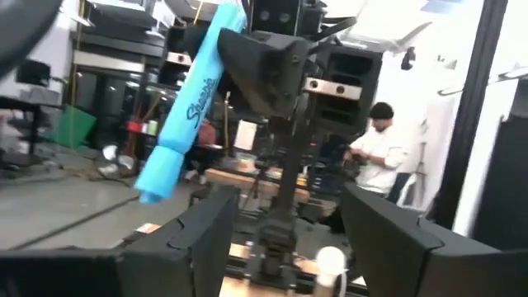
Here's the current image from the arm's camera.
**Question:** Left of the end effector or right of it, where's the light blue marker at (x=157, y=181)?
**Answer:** left

